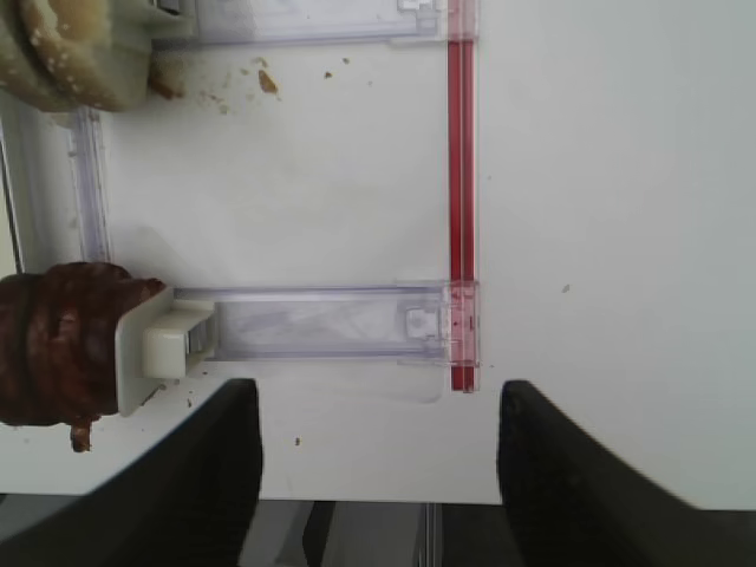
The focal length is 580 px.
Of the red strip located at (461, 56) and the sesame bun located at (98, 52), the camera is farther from the red strip.
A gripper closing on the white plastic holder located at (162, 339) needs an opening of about 33 mm.
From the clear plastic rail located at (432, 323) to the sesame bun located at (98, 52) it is 162 mm.
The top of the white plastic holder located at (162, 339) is 61 mm above the work surface.
